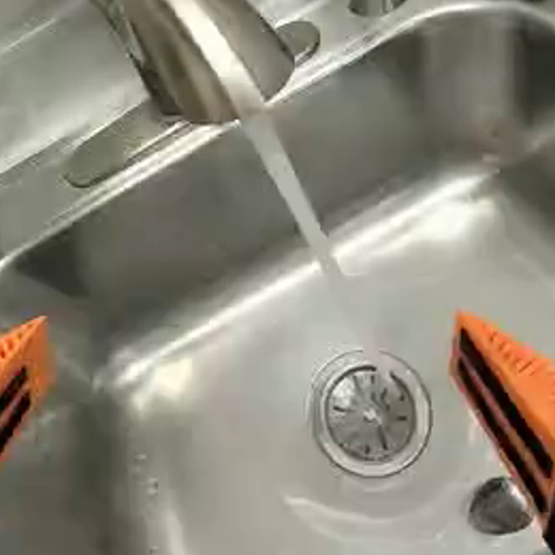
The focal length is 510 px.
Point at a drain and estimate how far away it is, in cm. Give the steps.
Position in the image: (370, 406)
Edge pixels: (314, 415), (430, 415)
Apparent span = 430 - 314 = 116 px
Physical span ≈ 10.8 cm
Distance = focal length × physical span / apparent span = 510 × 10.8 / 116 = 47.5 cm
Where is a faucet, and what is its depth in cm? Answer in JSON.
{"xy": [205, 50], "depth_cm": 19.9}
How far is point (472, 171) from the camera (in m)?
0.532
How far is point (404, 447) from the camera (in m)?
0.466
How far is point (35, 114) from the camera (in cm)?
50.1
